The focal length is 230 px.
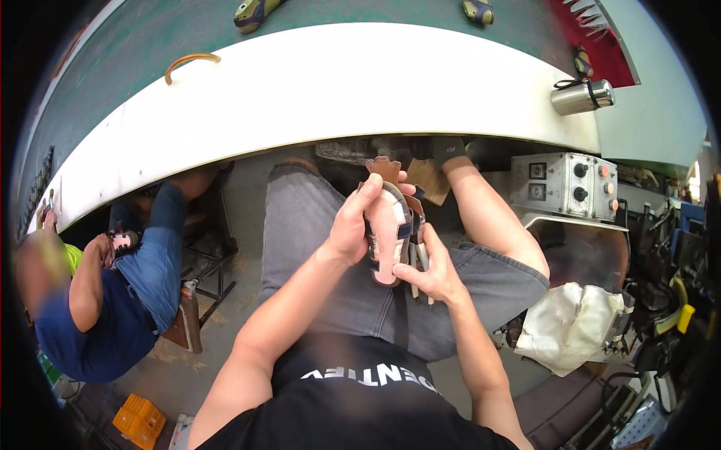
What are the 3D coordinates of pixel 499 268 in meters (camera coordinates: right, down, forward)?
(0.253, 0.071, 0.396)

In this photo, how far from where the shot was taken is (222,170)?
966mm

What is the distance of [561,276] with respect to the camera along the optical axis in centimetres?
49.3

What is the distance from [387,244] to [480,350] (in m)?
0.24

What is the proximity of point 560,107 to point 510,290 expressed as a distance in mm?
480

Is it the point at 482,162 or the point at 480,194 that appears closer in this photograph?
the point at 480,194

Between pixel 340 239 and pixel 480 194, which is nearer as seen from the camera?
pixel 340 239

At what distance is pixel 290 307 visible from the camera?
298 millimetres

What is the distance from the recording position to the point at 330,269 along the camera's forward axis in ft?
1.01

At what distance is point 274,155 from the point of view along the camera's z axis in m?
1.06

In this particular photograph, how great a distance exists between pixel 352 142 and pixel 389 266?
784 millimetres

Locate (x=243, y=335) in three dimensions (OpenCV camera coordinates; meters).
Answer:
(-0.193, 0.160, 0.292)

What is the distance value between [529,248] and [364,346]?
14.20 inches

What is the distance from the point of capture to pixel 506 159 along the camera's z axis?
110.4cm

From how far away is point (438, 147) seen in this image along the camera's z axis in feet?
1.80

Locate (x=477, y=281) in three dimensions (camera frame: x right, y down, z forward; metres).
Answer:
(0.207, 0.096, 0.402)

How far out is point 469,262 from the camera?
440 mm

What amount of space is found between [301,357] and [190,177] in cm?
72.1

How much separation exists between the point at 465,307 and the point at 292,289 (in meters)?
0.26

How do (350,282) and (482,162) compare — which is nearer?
(350,282)

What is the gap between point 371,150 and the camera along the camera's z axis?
0.99 m

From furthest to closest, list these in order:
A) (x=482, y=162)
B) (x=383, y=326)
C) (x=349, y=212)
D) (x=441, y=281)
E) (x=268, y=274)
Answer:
(x=482, y=162) → (x=268, y=274) → (x=383, y=326) → (x=441, y=281) → (x=349, y=212)

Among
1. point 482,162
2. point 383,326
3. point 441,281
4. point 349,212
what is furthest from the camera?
point 482,162
